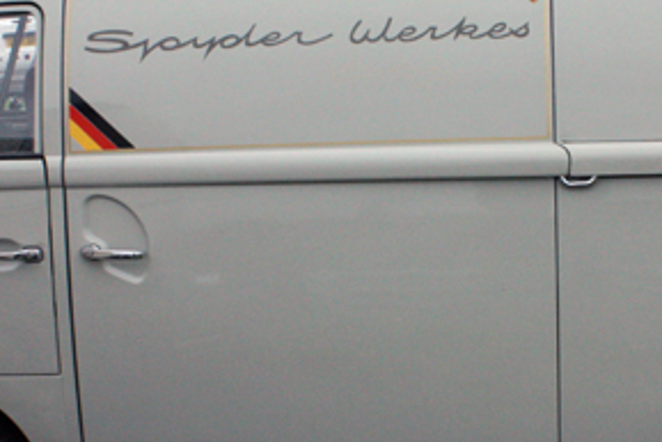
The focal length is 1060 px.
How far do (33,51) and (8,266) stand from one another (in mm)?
682

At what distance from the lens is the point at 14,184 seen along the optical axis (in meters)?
3.40

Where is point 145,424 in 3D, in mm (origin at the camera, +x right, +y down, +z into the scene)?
(-585, 650, 3441)

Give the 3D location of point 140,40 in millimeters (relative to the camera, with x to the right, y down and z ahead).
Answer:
(-580, -558, 3333)

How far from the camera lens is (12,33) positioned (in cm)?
345

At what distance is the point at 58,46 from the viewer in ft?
11.1

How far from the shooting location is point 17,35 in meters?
3.45

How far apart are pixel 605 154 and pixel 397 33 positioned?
2.37 ft

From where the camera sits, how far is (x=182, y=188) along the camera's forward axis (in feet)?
10.8

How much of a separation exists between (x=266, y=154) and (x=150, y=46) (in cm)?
50

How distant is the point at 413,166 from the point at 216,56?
693 millimetres

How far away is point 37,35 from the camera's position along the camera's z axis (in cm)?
342

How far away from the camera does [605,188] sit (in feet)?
10.2

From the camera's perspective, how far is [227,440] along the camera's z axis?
3.41 meters

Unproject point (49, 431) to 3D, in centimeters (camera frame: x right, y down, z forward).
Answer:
(-90, 68, 351)

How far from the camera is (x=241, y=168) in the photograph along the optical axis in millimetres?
3252

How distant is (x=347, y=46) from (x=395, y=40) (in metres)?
0.15
